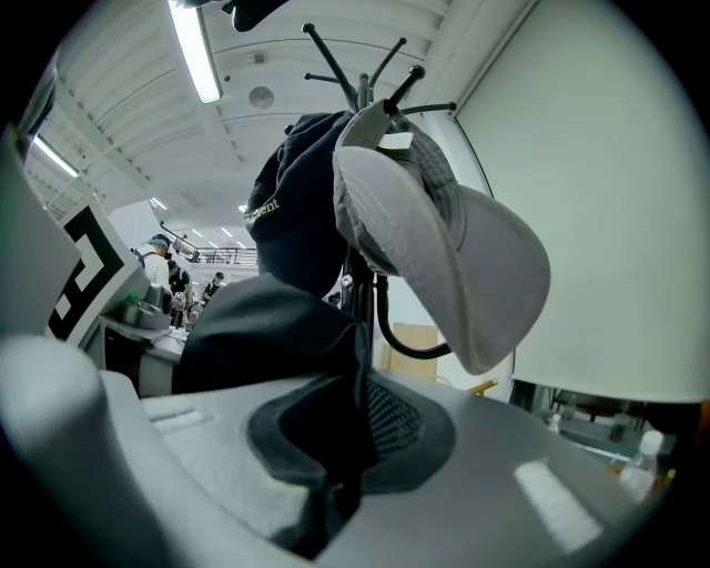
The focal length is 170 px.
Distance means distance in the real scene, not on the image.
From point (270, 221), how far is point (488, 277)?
182 millimetres

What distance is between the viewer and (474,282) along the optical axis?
10.1 cm

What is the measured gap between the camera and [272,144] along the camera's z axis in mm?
1519

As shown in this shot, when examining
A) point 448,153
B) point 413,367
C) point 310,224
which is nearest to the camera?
point 310,224

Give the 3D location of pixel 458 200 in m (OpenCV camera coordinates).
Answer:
(0.096, -0.078, 0.133)

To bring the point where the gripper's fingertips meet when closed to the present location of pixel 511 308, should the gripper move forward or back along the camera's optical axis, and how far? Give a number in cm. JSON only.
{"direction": "back", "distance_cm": 3.2}

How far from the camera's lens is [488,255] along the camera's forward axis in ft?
0.33

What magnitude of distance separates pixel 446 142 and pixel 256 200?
1.26 meters

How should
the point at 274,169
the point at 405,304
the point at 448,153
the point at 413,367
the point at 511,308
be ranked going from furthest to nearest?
1. the point at 405,304
2. the point at 413,367
3. the point at 448,153
4. the point at 274,169
5. the point at 511,308

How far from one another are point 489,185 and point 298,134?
114.5 centimetres

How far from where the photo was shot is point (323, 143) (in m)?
0.13

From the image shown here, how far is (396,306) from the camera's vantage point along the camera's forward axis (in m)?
1.57

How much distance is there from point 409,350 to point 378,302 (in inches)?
2.29

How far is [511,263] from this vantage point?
0.293 ft

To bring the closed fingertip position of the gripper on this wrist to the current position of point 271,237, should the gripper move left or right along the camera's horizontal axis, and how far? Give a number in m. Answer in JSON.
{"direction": "left", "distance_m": 0.076}

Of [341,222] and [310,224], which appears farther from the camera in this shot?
[310,224]

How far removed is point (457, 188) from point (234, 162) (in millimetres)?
2599

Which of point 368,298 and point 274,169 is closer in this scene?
point 368,298

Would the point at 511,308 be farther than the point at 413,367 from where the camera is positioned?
No

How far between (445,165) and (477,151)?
1.24m

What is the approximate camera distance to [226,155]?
4.661 feet

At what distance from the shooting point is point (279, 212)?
0.444 feet

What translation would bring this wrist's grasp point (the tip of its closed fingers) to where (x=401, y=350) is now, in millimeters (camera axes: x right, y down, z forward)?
(52, 14, 52)

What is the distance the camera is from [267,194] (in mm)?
191

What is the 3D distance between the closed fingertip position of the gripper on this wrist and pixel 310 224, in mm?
123

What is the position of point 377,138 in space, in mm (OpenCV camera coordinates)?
(21, -145, 134)

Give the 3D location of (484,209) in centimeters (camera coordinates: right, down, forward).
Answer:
(10.8, -6.3, 11.4)
